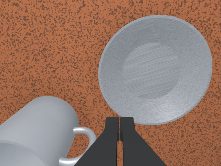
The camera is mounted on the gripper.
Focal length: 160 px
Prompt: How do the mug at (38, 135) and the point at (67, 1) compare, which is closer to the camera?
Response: mug at (38, 135)

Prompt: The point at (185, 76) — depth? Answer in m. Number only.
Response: 0.221

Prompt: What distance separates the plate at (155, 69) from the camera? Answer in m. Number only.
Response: 0.223

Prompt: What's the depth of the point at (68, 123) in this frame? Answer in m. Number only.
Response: 0.221

